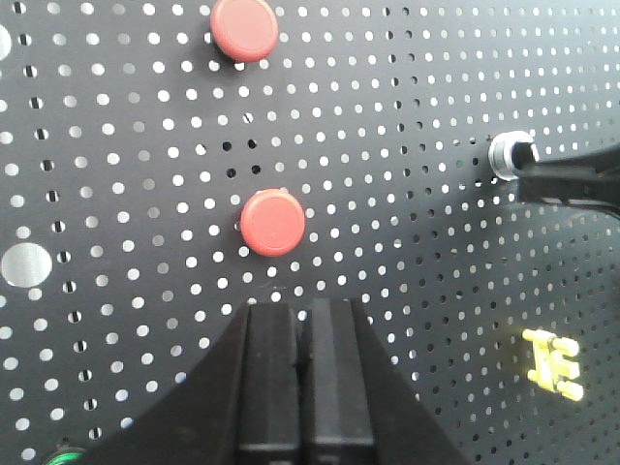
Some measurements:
Is there a round red plastic button in this image? yes
Find the black perforated metal pegboard. Give the pixel, then the depth in mm. x=407, y=87, 336 millimetres
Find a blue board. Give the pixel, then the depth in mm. not visible
